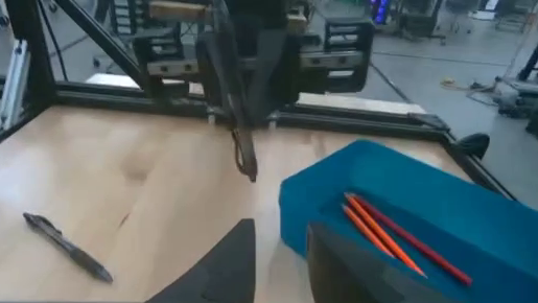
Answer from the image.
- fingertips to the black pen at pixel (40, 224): 338 mm
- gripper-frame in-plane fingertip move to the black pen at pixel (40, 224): 230 mm to the left; 107 mm down
